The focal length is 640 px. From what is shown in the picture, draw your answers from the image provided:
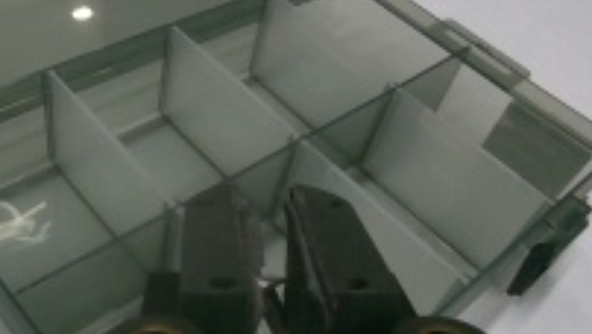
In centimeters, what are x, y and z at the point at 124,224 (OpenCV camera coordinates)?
(-5.3, 1.8, 19.1)

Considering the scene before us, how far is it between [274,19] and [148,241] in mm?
119

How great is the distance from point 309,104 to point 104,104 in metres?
0.081

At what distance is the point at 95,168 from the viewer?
190 millimetres

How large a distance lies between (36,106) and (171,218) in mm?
67

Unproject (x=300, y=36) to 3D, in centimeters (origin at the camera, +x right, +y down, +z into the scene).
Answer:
(0.1, -4.9, 24.6)

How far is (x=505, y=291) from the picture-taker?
230 mm

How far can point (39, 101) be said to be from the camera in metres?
0.194

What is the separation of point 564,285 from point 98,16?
0.216 m

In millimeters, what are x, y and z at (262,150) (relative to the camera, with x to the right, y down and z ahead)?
(-12, -5, 210)

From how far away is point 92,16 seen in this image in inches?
10.86

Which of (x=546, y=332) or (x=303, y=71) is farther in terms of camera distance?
(x=303, y=71)

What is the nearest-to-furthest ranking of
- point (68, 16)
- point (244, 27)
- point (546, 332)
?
1. point (546, 332)
2. point (244, 27)
3. point (68, 16)

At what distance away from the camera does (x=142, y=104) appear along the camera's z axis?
23.3 cm

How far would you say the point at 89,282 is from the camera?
0.521ft

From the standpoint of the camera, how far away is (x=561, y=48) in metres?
0.352

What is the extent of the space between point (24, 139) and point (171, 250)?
2.63 inches

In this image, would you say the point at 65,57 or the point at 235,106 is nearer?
the point at 235,106

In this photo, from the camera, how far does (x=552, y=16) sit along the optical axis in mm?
373

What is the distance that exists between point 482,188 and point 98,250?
12.8cm

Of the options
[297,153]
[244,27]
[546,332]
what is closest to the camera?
[297,153]

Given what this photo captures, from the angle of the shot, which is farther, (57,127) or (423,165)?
(423,165)

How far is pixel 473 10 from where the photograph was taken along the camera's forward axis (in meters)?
0.358
